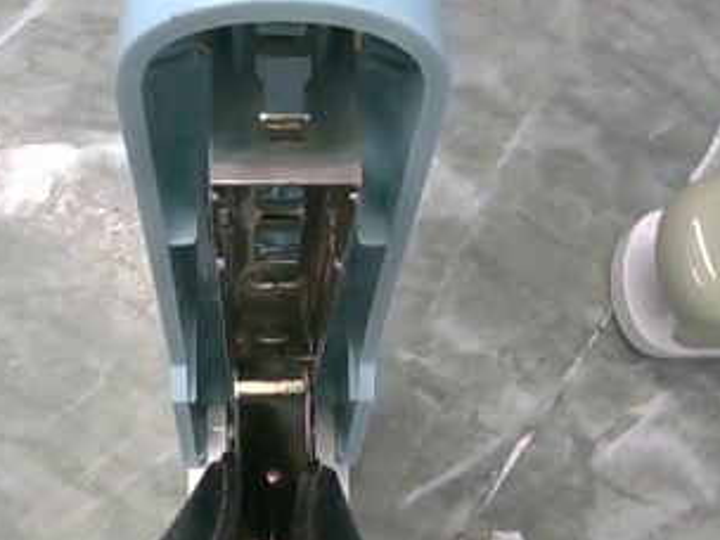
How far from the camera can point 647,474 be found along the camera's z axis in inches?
7.40

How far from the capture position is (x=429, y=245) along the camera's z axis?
0.635 ft

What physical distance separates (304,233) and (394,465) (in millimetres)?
95

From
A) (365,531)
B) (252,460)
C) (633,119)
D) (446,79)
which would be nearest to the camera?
(446,79)

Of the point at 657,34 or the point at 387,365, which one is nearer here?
the point at 387,365

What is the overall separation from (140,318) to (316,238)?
0.094 m

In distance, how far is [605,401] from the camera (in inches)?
7.50

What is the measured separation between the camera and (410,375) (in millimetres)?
187

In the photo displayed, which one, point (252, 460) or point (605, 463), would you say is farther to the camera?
point (605, 463)

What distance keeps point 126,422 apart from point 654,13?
0.141 metres

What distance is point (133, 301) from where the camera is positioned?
185 mm

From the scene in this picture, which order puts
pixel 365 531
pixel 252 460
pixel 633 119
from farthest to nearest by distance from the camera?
pixel 633 119
pixel 365 531
pixel 252 460

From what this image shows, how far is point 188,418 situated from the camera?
0.132 meters

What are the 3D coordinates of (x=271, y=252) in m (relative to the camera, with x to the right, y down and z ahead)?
(-0.010, -0.002, 0.102)

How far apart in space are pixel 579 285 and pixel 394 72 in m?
0.118

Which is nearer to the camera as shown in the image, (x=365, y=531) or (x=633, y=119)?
(x=365, y=531)

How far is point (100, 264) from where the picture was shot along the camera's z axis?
0.186 metres

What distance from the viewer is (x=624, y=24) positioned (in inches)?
8.22

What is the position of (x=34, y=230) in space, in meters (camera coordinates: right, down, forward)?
(-0.066, -0.008, 0.186)

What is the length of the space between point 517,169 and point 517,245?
16mm

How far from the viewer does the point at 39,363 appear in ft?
0.590

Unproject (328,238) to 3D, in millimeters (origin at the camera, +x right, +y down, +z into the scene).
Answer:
(-3, -3, 99)
